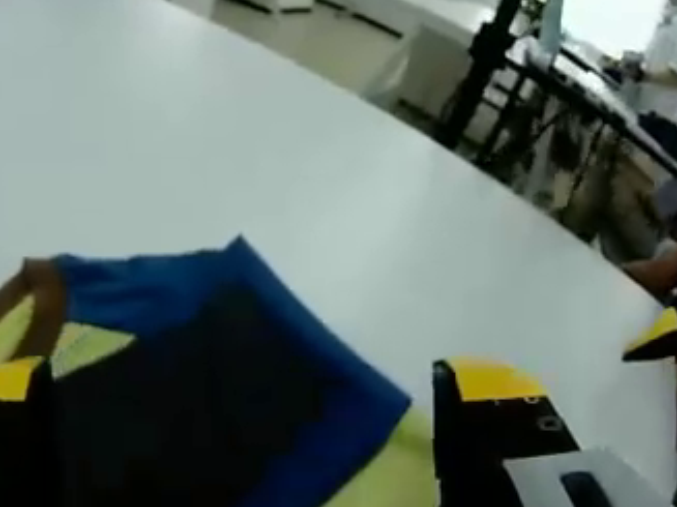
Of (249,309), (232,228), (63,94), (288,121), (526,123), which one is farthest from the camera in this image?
(526,123)

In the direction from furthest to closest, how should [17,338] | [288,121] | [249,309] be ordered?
[288,121] > [249,309] > [17,338]

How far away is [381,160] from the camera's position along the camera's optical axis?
43.5cm

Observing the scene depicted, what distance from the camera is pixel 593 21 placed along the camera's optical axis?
3067 mm

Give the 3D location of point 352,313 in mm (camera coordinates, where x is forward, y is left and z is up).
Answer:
(277, -10, -38)

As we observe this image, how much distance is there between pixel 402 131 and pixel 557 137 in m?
1.582

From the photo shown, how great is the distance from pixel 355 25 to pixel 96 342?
4.531 metres

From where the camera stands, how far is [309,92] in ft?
1.650

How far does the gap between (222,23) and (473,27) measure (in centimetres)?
203.7

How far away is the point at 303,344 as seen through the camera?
23.7 centimetres

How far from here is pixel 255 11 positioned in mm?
3445

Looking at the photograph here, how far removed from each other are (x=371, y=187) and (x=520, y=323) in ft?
0.580

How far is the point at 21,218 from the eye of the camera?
0.223 m

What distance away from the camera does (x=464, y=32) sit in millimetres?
1641

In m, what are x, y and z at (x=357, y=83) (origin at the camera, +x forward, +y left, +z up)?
(2.737, -0.150, 1.095)

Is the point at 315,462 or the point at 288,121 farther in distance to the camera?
the point at 288,121

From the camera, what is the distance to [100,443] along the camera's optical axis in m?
0.159

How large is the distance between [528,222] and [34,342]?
458 mm

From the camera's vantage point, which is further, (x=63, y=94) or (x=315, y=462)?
(x=63, y=94)

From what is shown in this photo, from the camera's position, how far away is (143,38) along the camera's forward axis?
18.89 inches

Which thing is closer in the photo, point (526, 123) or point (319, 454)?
point (319, 454)

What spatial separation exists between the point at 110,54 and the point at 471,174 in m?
0.439

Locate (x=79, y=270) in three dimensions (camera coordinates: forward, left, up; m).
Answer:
(0.212, 0.140, -0.013)
